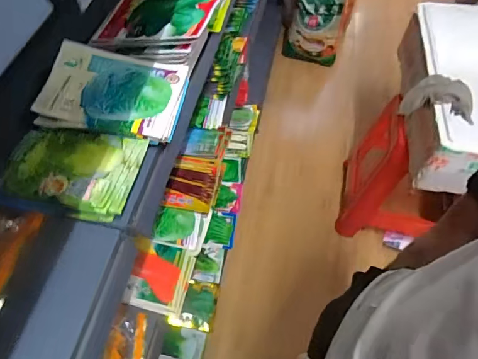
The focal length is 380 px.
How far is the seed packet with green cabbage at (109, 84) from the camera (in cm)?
53.1
